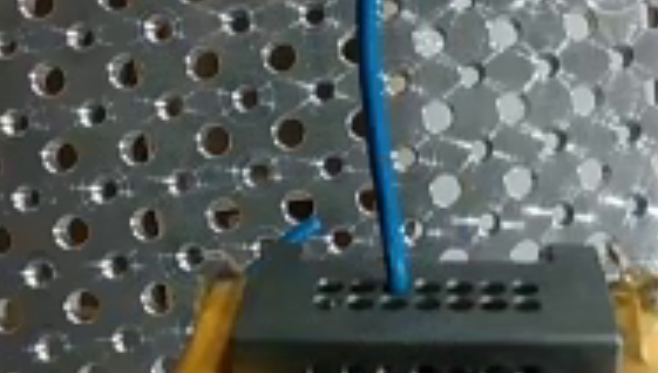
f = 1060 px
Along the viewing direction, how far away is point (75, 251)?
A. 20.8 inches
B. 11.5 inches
B.
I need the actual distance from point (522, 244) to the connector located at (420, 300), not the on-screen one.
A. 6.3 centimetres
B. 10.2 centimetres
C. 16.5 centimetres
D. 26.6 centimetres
C.
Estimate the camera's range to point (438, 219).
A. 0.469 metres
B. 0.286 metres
B.
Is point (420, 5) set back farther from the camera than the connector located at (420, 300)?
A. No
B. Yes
B.
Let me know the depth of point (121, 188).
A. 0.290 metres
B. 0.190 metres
A.
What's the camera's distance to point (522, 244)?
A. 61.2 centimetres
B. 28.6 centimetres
B.
